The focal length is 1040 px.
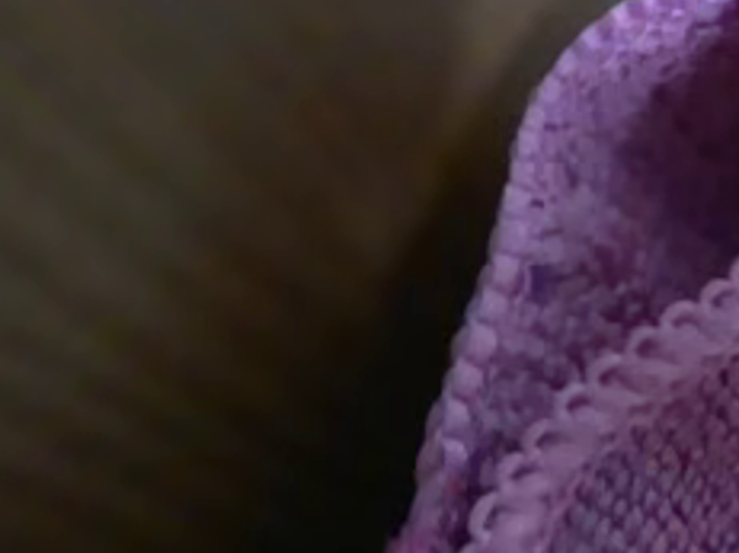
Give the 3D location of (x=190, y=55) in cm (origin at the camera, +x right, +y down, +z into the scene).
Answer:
(-1.0, -1.3, 6.7)

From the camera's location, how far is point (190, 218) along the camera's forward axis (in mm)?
69

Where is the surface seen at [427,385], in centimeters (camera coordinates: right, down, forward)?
(0.5, 0.9, 8.6)

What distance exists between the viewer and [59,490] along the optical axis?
0.07 m

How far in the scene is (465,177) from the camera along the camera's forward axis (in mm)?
85

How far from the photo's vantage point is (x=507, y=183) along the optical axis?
0.289ft

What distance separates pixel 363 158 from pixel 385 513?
0.03 metres

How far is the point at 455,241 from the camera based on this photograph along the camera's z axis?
85mm

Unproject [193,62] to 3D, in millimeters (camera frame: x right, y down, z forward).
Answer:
(-10, -13, 67)

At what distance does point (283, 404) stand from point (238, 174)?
0.02 meters

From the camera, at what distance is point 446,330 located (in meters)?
0.09

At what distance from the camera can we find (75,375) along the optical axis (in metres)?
0.07

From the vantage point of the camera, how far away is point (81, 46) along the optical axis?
62 millimetres

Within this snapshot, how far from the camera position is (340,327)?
78mm
